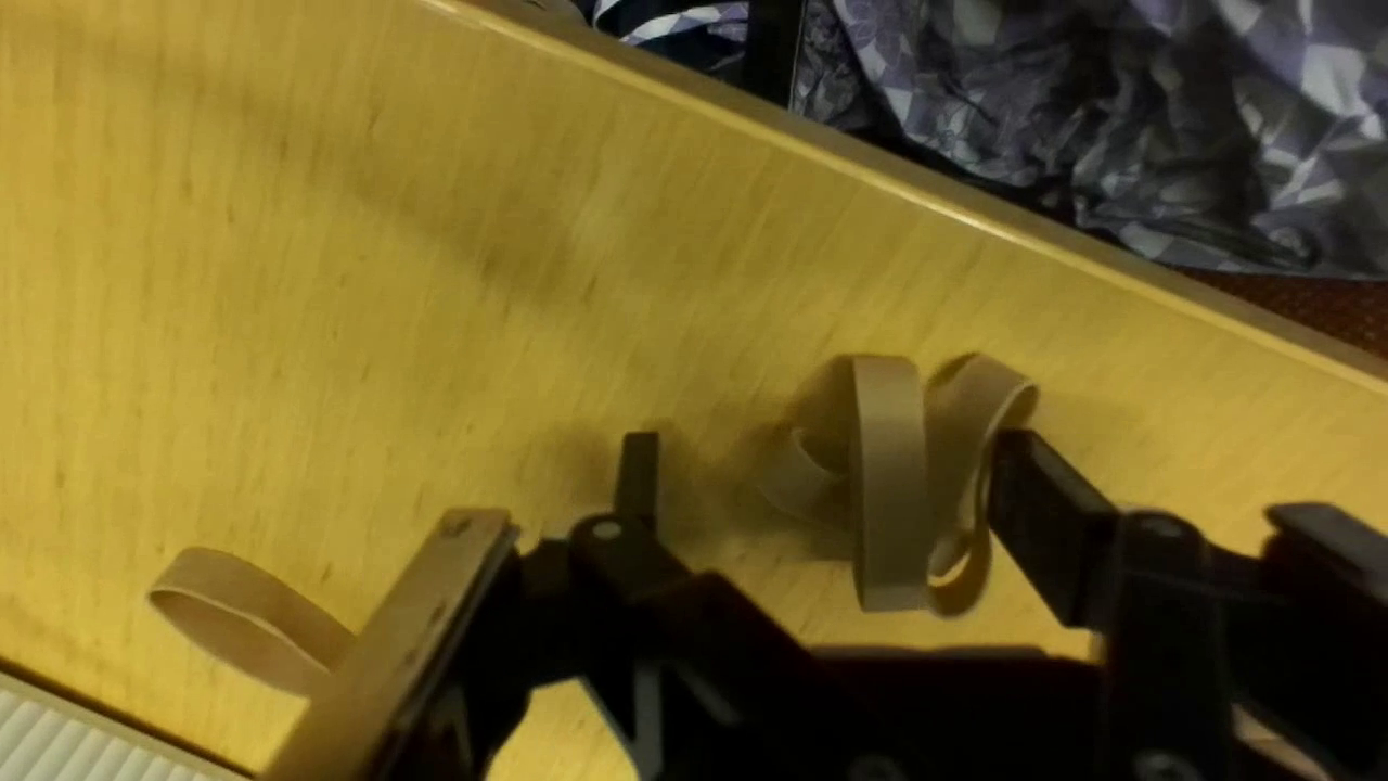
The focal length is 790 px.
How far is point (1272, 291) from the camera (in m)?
0.26
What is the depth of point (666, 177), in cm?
14.9
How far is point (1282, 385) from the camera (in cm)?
16.7
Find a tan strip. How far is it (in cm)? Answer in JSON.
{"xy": [247, 619], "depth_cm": 19.8}
